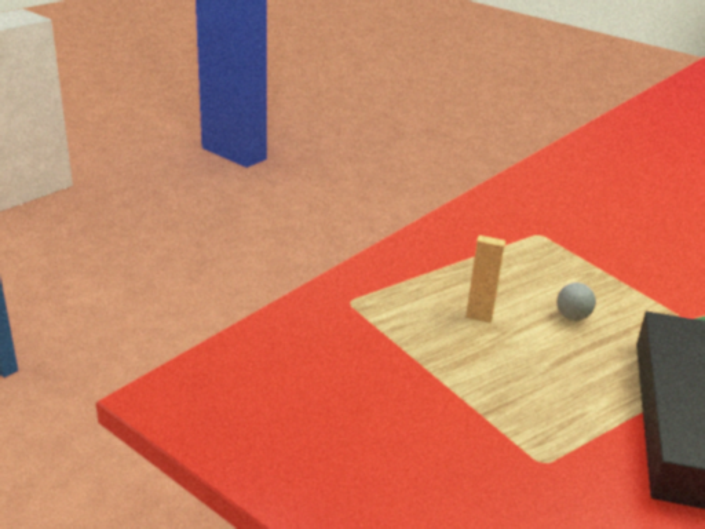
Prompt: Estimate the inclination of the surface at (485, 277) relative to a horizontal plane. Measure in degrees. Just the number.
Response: 90

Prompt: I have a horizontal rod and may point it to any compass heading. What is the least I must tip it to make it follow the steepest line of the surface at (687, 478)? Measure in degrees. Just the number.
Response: 90

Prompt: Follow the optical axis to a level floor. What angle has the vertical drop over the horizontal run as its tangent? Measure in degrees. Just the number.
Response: 31

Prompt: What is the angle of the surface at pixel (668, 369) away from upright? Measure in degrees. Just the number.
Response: 90

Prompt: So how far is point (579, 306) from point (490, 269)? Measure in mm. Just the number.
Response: 110

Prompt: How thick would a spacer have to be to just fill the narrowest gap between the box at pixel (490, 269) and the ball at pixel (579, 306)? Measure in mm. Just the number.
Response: 71

